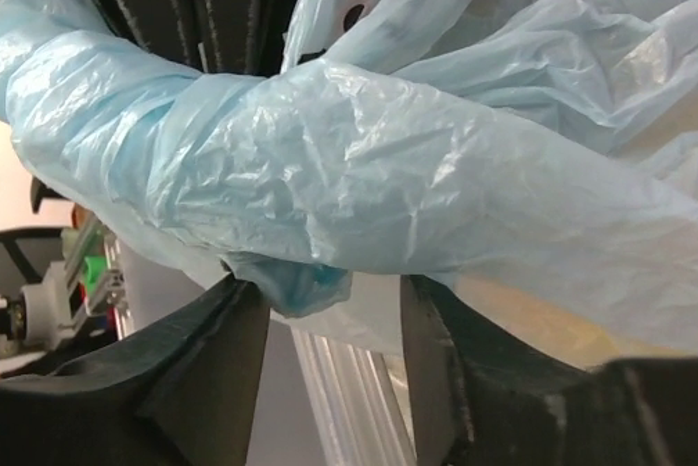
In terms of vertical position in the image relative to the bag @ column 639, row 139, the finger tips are further down.
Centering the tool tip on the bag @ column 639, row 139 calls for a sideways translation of 12.5 cm right.
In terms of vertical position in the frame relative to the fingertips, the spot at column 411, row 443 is further down.
